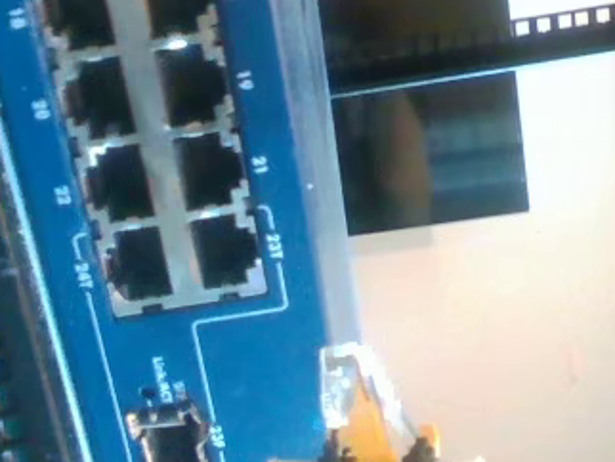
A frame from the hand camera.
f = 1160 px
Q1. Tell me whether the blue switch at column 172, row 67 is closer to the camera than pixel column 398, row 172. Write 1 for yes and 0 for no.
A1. 1

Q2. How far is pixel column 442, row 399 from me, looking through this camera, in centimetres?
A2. 375.8 centimetres.

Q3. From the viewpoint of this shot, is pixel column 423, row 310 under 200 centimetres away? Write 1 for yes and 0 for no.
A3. 0

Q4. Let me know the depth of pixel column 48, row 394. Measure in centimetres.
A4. 19.0 centimetres.

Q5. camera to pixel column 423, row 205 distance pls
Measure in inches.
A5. 136.8 inches.

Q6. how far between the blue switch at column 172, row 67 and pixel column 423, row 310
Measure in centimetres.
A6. 348.8 centimetres.

